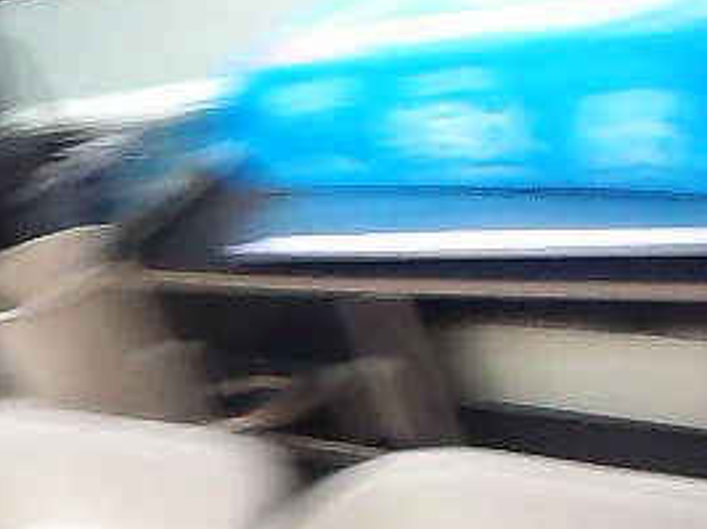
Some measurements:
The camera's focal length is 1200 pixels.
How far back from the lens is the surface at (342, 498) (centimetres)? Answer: It's roughly 37.2 centimetres from the lens.
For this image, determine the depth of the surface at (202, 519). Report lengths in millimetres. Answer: 433 millimetres, roughly.
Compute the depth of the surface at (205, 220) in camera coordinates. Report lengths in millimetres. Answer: Approximately 426 millimetres.
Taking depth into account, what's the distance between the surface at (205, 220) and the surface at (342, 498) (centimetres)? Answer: I get 11.4 centimetres.
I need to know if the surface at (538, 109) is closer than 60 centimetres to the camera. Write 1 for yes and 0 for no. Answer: 1
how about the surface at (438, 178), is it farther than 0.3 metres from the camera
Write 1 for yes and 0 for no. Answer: 1
